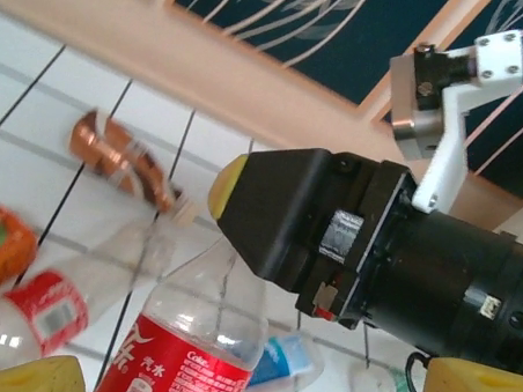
Question: Imagine a barrier running down the right edge of the frame. Which would be nearer to it sideways, the red label at 178,379 or the blue-labelled bottle at 285,355?
Answer: The blue-labelled bottle

Question: To make space for a caption beside the red label at 178,379, away from the blue-labelled bottle at 285,355, should the image be padded on the right or left edge?
Answer: Left

Question: If a second camera were placed far out along the first camera's view direction, facing back at it, which object would it see as more distant, the red label at 178,379 or the blue-labelled bottle at 285,355?
Answer: The red label

Question: If an ultrasonic sensor beside the lens pinged both, which echo would return last: the red label at 178,379 or the blue-labelled bottle at 285,355?
Answer: The blue-labelled bottle

